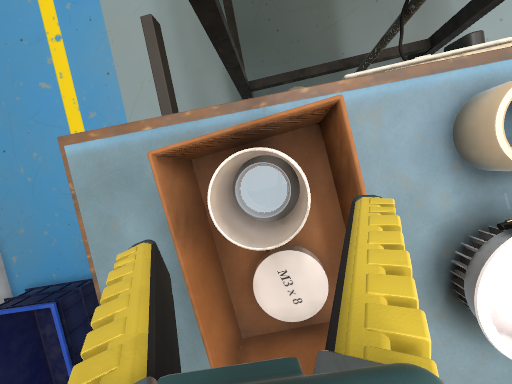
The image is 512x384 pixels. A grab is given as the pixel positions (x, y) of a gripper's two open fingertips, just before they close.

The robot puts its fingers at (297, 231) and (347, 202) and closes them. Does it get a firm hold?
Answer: No

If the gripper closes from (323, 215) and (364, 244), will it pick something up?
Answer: No

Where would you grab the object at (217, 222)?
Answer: [[284, 212], [308, 229]]

